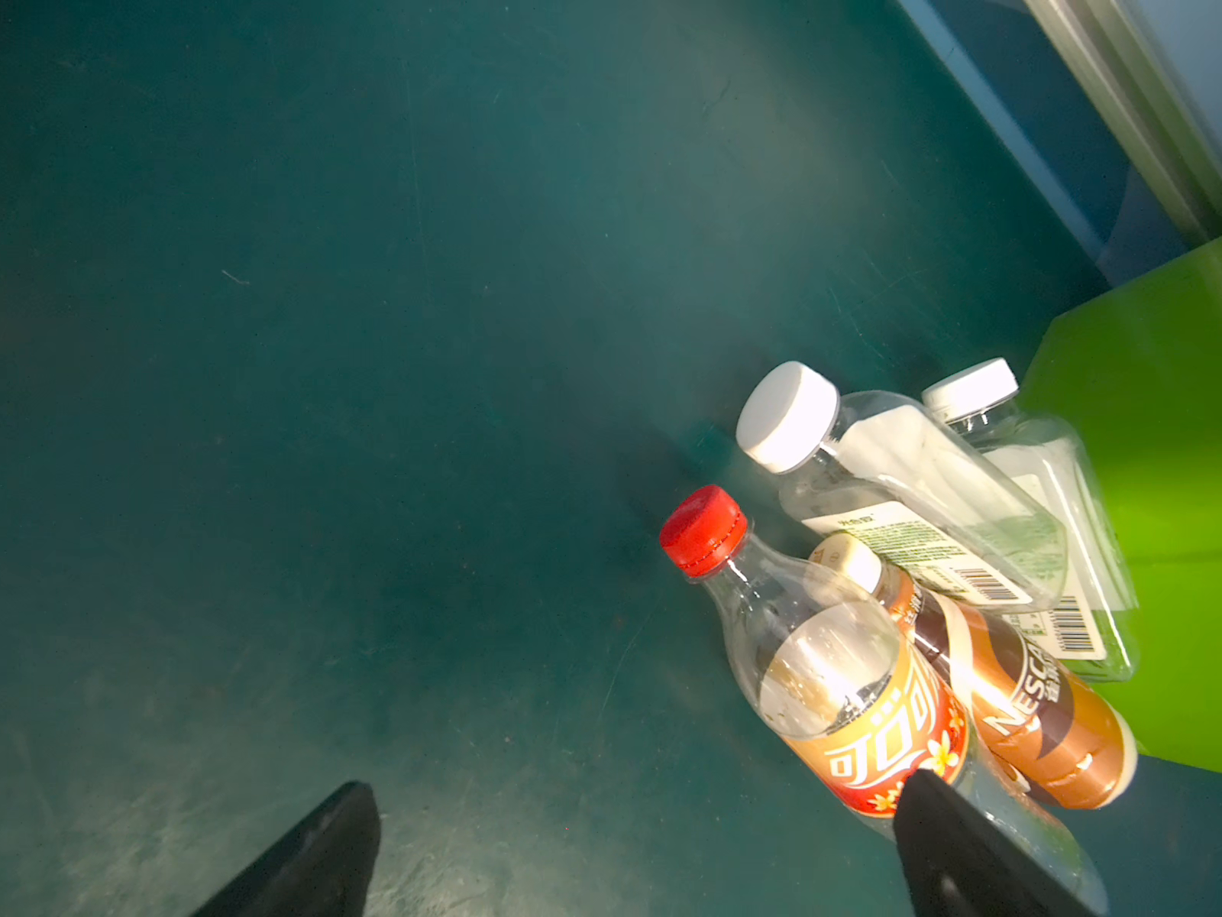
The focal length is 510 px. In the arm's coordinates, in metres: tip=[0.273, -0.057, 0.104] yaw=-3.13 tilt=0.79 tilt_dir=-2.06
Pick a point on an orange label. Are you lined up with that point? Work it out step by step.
Orange label: pixel (845, 698)
Going straight down, the gripper lands at: (505, 709)
Error right in the picture ≈ 0.100 m
Error up in the picture ≈ 0.005 m
Picture right, in the arm's axes = (cos(yaw), sin(yaw)) = (cos(-3.13), sin(-3.13)) = (-1.000, -0.012)
Picture up, in the arm's axes = (-sin(yaw), cos(yaw)) = (0.012, -1.000)
Move = error right × picture right + error up × picture up = 0.100 × (-1.000, -0.012) + 0.005 × (0.012, -1.000) = (-0.100, -0.006) m
New position = tip + move = (0.273, -0.057) + (-0.100, -0.006) = (0.173, -0.063) m
Length of the move = √((-0.100)² + (-0.006)²) = 0.100 m
Lined up (within 0.02 m)? 0.100 ≥ 0.02, so no
